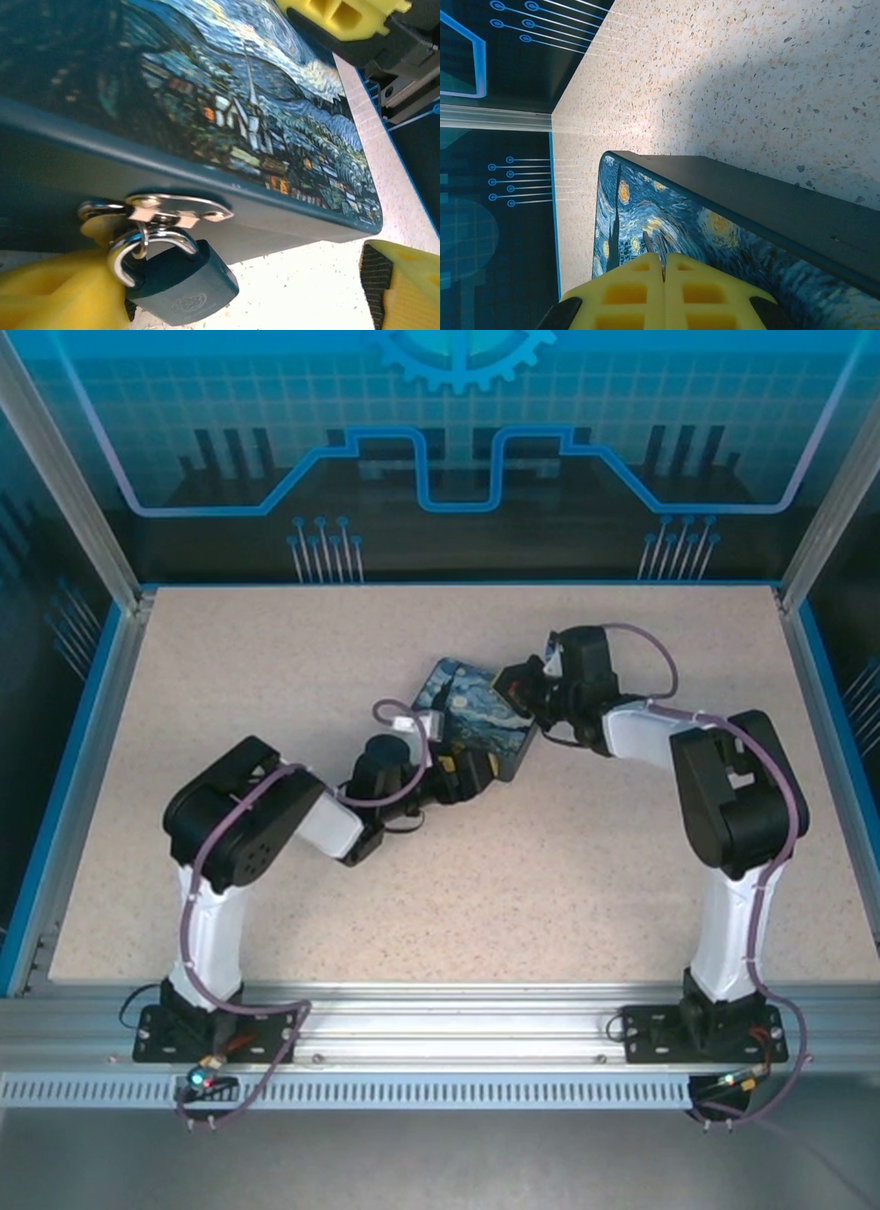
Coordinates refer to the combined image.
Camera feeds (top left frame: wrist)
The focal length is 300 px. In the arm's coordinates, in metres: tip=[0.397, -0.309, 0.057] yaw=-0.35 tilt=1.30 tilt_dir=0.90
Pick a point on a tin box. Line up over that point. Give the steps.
Tin box: at (230, 107)
Spot straight below the gripper: (250, 254)
Gap right in the picture ≈ -0.038 m
Gap up in the picture ≈ 0.016 m
Picture right, in the arm's axes = (cos(yaw), sin(yaw)) = (cos(-0.35), sin(-0.35)) = (0.939, -0.343)
Picture up, in the arm's axes = (-sin(yaw), cos(yaw)) = (0.343, 0.939)
Move = gap right · picture right + gap up · picture up = -0.038 · (0.939, -0.343) + 0.016 · (0.343, 0.939) = (-0.030, 0.028) m
Goal = tip + move = (0.397, -0.309) + (-0.030, 0.028) = (0.367, -0.281) m
Length of the move = √((-0.030)² + 0.028²) = 0.041 m
Lined up already (within 0.02 m)? 0.041 ≥ 0.02, so no
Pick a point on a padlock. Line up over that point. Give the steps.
Padlock: at (181, 288)
Spot straight below the gripper: (250, 254)
Gap right in the picture ≈ -0.022 m
Gap up in the picture ≈ -0.013 m
Picture right, in the arm's axes = (cos(yaw), sin(yaw)) = (cos(-0.35), sin(-0.35)) = (0.939, -0.343)
Picture up, in the arm's axes = (-sin(yaw), cos(yaw)) = (0.343, 0.939)
Move = gap right · picture right + gap up · picture up = -0.022 · (0.939, -0.343) + (-0.013) · (0.343, 0.939) = (-0.025, -0.005) m
Goal = tip + move = (0.397, -0.309) + (-0.025, -0.005) = (0.372, -0.314) m
Length of the move = √((-0.025)² + (-0.005)²) = 0.025 m
Lined up already (within 0.02 m)? 0.025 ≥ 0.02, so no
